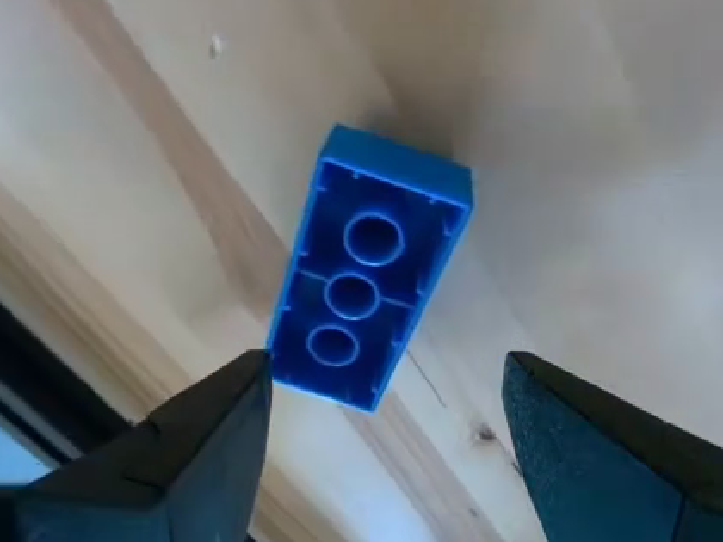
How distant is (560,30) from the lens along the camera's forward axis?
10.9 cm

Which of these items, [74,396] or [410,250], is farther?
[74,396]

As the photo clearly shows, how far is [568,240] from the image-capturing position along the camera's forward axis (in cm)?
13.3

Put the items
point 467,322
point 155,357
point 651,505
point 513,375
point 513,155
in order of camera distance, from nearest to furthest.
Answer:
point 651,505 < point 513,375 < point 513,155 < point 467,322 < point 155,357

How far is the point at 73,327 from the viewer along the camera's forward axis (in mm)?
171

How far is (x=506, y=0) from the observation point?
108 mm

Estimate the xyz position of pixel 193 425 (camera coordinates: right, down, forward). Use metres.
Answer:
(-0.022, 0.020, 0.072)

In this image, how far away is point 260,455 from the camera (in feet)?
0.312

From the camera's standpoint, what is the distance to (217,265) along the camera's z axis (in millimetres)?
151

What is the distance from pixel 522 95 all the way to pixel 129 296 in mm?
119

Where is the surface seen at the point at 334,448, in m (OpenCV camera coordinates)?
(-0.009, 0.059, 0.184)

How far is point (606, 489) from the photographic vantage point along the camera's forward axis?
0.241 feet

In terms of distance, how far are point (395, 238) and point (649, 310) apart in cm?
7.0

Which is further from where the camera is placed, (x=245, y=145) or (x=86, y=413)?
(x=86, y=413)

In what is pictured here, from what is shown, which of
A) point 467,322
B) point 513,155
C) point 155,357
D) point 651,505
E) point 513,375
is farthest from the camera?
point 155,357

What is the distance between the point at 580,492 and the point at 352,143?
77mm

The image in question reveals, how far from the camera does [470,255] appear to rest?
13.9cm

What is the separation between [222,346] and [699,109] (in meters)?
0.134

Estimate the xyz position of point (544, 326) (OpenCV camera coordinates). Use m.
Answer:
(0.048, 0.014, 0.147)

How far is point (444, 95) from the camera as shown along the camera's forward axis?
119mm

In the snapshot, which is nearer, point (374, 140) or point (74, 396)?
point (374, 140)

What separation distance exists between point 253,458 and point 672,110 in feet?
0.346

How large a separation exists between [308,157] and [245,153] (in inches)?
0.61
